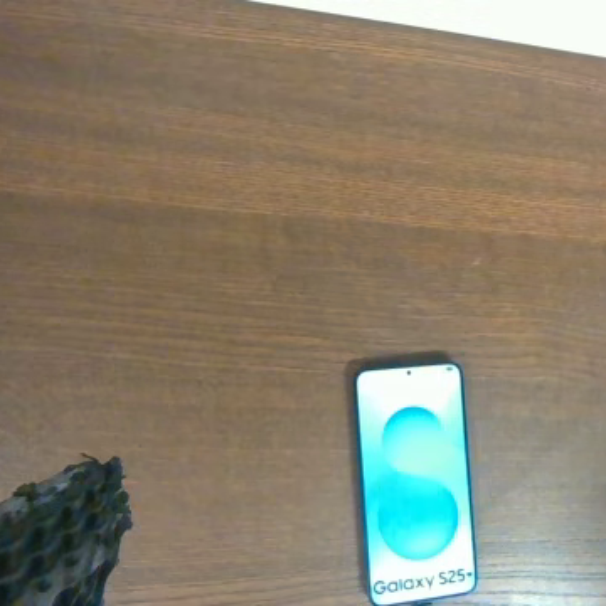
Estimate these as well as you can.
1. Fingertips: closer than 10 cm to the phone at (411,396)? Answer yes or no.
No
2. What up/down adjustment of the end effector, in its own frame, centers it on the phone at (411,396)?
14.6 cm down
